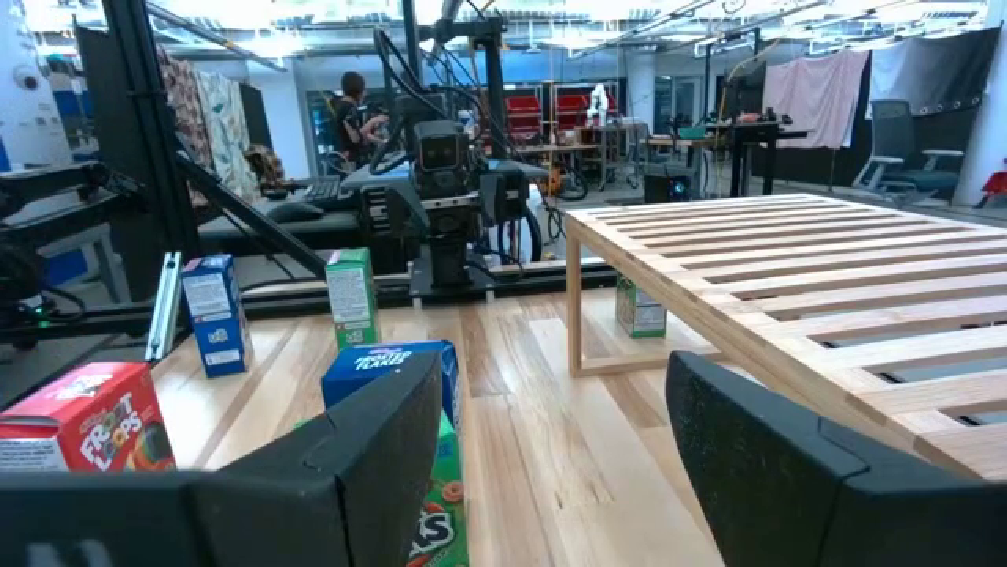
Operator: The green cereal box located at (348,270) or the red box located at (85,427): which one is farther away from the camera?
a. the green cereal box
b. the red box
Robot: a
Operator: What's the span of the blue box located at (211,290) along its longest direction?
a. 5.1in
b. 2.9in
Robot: a
